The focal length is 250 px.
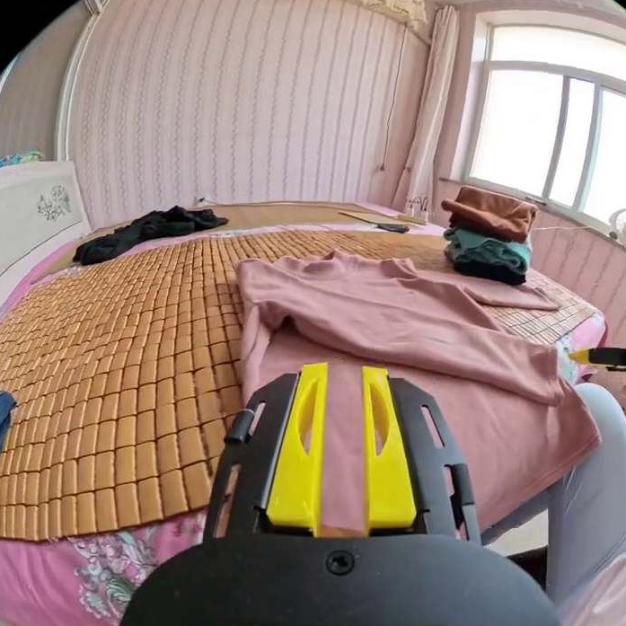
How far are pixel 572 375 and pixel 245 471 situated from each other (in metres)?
0.638

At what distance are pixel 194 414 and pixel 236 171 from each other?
2023 mm

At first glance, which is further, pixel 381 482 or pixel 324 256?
pixel 324 256

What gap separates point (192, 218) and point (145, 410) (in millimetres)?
972

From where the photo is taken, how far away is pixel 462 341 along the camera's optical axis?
1.087ft

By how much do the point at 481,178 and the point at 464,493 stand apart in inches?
106.60

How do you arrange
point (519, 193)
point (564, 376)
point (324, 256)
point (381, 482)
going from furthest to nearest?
point (519, 193) → point (324, 256) → point (564, 376) → point (381, 482)

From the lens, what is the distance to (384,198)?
239.0 cm

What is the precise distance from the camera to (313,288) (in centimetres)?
47.0

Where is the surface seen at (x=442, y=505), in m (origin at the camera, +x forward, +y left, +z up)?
(0.049, -0.034, -0.051)

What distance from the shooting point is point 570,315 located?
1.861ft

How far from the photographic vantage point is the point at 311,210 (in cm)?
158.6

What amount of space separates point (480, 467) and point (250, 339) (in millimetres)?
302

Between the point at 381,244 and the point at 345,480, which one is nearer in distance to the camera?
the point at 345,480

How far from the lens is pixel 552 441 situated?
0.209 metres

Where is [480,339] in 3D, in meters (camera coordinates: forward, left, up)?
(0.335, -0.260, -0.031)

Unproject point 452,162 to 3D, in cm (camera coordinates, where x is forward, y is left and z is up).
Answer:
(192.1, -119.8, 146.2)

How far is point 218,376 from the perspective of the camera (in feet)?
0.939

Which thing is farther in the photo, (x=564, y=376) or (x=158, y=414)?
(x=564, y=376)

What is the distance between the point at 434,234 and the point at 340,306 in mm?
1155

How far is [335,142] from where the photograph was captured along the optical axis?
195.1 centimetres

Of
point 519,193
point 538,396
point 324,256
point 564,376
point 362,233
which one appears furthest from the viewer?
point 519,193

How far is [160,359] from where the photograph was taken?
310 millimetres
